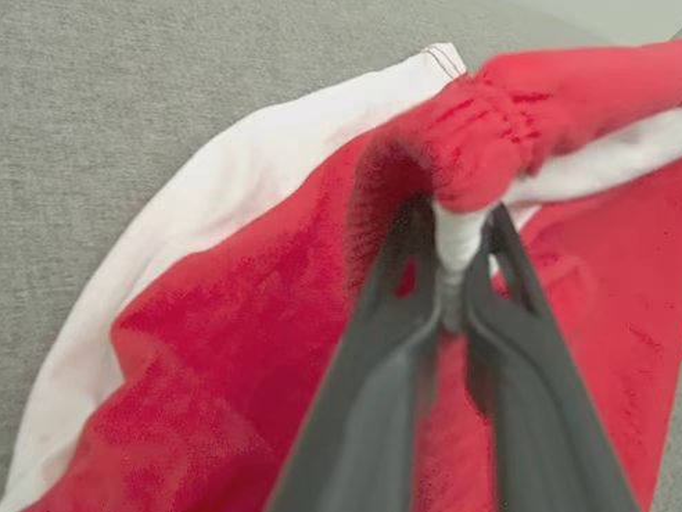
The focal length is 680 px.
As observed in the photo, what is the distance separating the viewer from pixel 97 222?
196 mm

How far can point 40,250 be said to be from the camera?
0.184 m

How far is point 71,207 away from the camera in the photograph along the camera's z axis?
0.194 m

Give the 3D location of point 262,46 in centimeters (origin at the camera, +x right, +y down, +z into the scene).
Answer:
(-3.2, -8.7, 28.0)

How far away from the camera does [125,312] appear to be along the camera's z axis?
17.6 centimetres

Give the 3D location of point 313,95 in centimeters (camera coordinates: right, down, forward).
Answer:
(-1.0, -6.4, 27.0)

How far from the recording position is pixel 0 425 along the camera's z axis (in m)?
0.159

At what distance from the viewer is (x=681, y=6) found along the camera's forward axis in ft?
3.366

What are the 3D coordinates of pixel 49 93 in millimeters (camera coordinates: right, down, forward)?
(-87, -49, 211)

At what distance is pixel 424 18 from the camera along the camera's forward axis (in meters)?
0.390

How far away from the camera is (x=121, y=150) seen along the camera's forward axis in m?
0.213

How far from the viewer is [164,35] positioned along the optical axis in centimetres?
25.3
